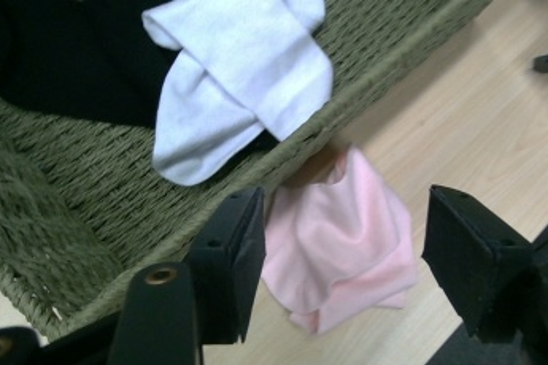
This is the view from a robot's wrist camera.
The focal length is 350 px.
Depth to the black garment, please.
~24.0 cm

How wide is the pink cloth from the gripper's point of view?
~12.8 cm

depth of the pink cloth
~25.2 cm

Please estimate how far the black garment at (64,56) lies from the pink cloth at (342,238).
~23.5 cm

